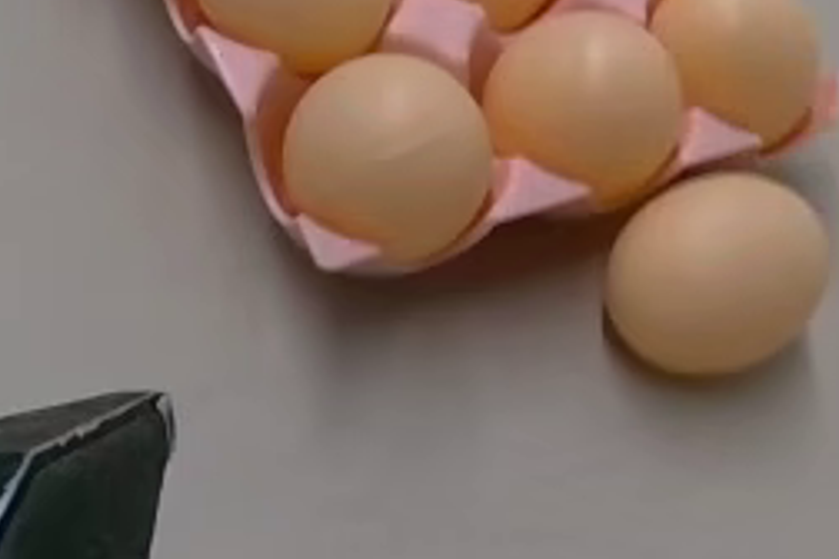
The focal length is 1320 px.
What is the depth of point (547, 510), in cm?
24.2
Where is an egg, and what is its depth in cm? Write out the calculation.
Pixel: (720, 264)
Endpoints: (607, 274), (827, 274)
Apparent span = 827 - 607 = 220 px
Real span: about 4.3 cm
Depth = focal length * real span / apparent span = 1320 * 4.3 / 220 = 25.8 cm
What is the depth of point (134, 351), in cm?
24.2
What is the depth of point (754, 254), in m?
0.255
